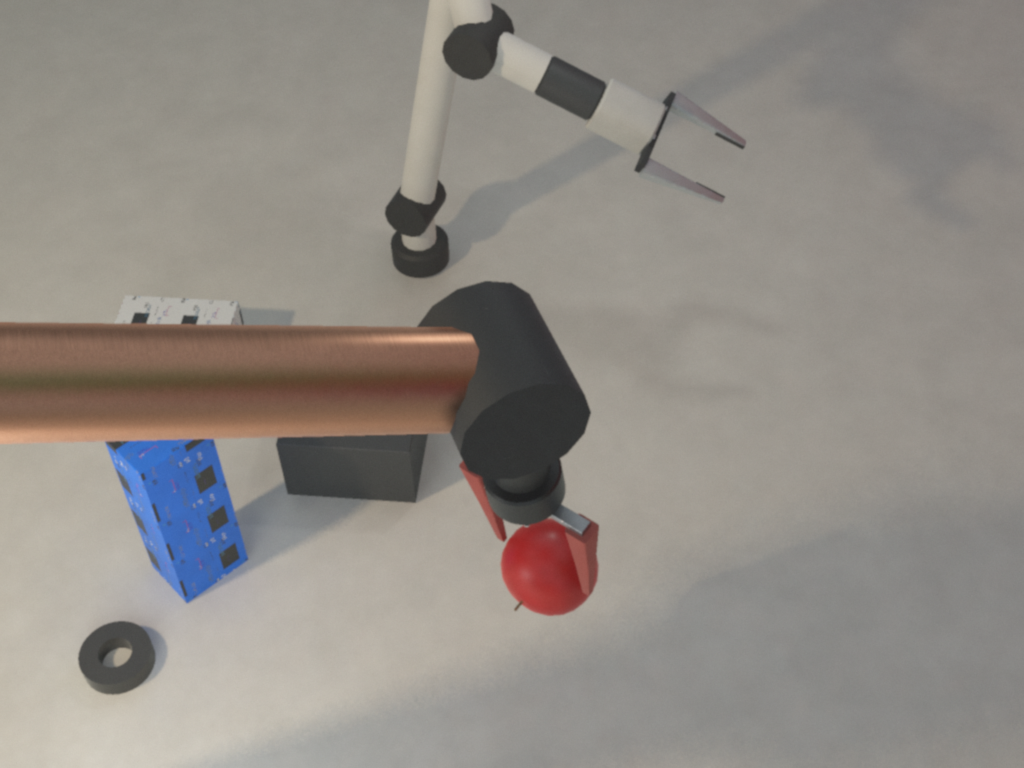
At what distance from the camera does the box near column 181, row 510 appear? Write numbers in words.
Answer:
Four feet
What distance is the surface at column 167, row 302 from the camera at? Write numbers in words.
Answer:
Five feet
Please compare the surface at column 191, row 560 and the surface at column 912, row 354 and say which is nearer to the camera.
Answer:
The surface at column 191, row 560
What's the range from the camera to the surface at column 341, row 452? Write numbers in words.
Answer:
Five feet
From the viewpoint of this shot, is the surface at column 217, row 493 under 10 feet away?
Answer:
Yes
